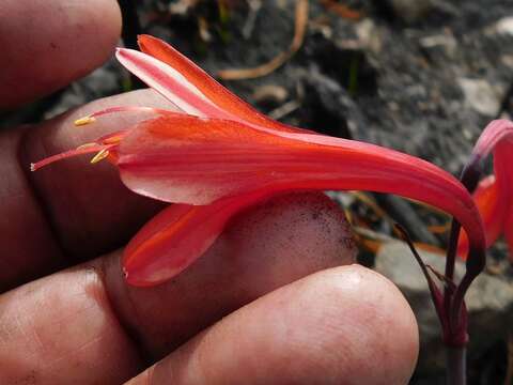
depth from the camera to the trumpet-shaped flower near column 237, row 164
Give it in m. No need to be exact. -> 0.17 m
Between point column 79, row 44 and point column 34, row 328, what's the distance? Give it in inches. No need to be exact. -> 2 in
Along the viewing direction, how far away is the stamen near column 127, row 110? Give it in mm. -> 176 mm
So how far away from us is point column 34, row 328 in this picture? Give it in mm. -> 194 mm
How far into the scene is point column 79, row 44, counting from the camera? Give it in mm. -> 203 mm
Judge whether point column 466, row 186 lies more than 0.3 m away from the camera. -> no
